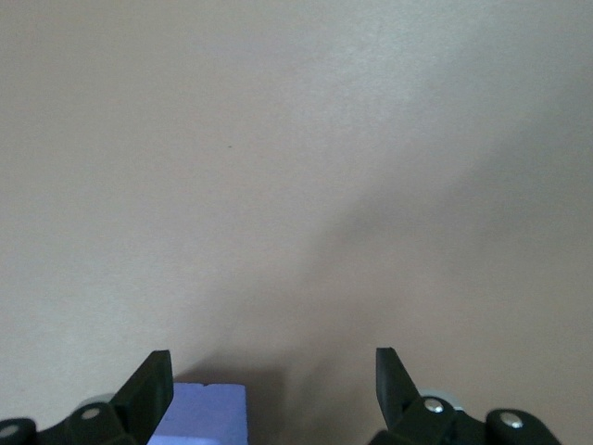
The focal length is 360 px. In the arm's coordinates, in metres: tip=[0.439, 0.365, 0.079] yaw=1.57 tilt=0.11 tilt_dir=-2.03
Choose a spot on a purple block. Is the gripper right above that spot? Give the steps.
Purple block: pixel (207, 414)
Where the gripper would land: (294, 302)
Error right in the image ~ -0.052 m
Error up in the image ~ -0.060 m
Image right, in the arm's axes = (cos(yaw), sin(yaw)) = (cos(1.57), sin(1.57)) = (0.001, 1.000)
Image up, in the arm's axes = (-sin(yaw), cos(yaw)) = (-1.000, 0.001)
Move = error right * image right + error up * image up = -0.052 * (0.001, 1.000) + (-0.060) * (-1.000, 0.001) = (0.060, -0.052) m
Target = tip + move = (0.439, 0.365) + (0.060, -0.052) = (0.499, 0.313) m
Length of the move = sqrt(0.060**2 + (-0.052)**2) = 0.079 m
Lined up (within 0.02 m)? 0.079 >= 0.02, so no
